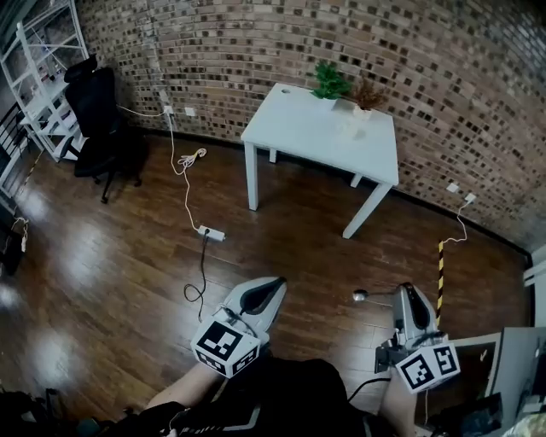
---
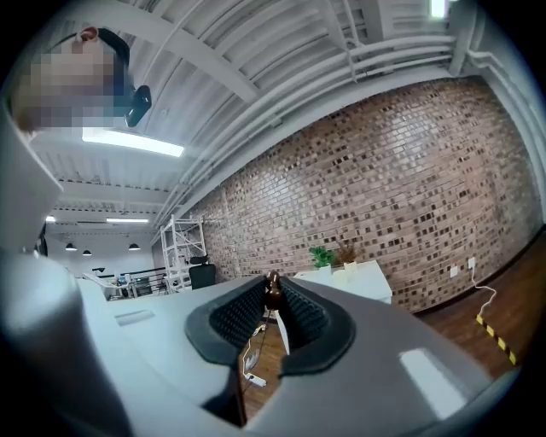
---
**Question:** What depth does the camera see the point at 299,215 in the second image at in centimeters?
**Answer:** 139 cm

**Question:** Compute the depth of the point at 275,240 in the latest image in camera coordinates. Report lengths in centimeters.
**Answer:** 153 cm

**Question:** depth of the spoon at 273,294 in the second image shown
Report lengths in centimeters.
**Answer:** 9 cm

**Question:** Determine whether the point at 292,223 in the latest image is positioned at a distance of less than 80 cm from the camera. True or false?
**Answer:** false

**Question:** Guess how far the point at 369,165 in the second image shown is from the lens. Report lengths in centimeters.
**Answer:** 101 cm

